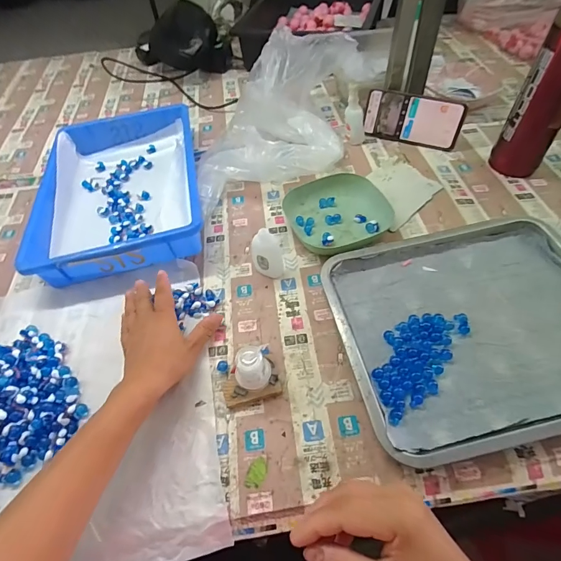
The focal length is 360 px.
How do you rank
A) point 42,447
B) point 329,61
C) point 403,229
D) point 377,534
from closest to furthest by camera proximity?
point 377,534 → point 42,447 → point 403,229 → point 329,61

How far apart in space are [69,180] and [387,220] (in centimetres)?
53.3

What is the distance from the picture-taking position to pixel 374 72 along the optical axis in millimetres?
681

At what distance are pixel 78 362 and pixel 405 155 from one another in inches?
23.36

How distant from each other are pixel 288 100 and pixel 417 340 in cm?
49.9

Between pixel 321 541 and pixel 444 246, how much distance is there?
0.38 meters

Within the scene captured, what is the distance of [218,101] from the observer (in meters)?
0.83

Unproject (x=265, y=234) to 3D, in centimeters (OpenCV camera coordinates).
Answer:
(-1.9, -5.8, 45.6)

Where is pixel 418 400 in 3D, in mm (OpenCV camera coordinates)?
(141, 122, 371)

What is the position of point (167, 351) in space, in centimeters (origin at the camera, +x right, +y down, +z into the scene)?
(-12.0, 7.5, 38.6)

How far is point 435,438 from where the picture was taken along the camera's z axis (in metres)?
0.35

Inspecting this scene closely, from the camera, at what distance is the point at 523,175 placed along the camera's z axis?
57.8cm

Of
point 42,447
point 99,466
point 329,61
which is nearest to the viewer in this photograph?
point 99,466

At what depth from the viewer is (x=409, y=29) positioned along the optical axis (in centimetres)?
57.1

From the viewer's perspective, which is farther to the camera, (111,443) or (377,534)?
(111,443)

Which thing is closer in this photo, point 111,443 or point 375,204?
point 111,443

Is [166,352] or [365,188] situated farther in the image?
[365,188]

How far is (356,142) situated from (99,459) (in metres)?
0.62

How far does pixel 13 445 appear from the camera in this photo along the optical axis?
1.217ft

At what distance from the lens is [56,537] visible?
26.5 centimetres

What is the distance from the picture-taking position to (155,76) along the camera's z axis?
90.7cm

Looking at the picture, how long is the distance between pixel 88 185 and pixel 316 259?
435 mm

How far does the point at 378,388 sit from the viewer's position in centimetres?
38.1
